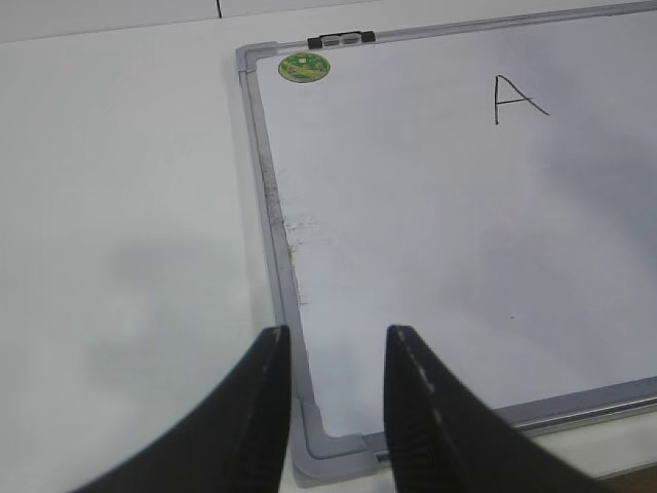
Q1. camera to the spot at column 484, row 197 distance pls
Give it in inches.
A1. 16.6 in from the camera.

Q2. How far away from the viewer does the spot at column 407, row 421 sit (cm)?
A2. It's 9.4 cm away.

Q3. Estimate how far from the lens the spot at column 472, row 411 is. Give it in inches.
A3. Close to 3.2 in.

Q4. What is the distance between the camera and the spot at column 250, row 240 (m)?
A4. It's about 0.406 m away.

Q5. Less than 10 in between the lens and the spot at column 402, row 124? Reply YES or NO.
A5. NO

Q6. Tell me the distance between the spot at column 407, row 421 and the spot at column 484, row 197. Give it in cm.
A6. I get 35.2 cm.

